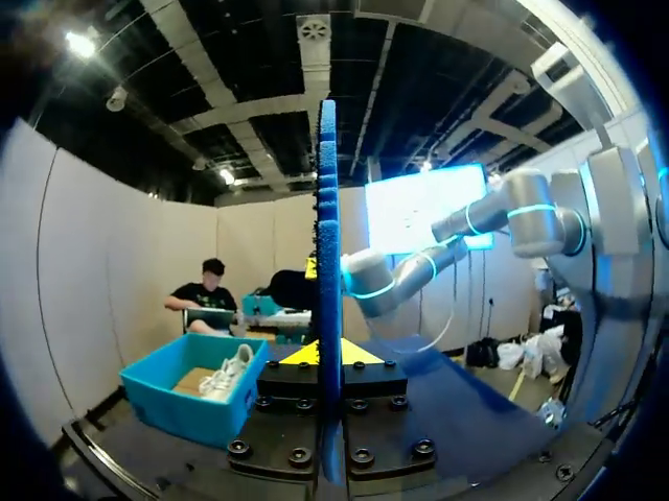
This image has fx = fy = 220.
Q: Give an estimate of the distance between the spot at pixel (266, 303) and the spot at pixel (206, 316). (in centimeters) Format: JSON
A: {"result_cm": 55.2}
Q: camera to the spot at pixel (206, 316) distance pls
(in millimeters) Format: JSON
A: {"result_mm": 1304}
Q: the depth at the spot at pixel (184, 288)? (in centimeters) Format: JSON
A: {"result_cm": 157.6}
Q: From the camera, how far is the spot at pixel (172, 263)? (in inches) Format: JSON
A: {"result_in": 77.8}
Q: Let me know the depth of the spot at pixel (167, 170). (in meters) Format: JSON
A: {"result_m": 4.109}
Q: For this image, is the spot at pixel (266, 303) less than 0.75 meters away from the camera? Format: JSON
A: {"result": false}
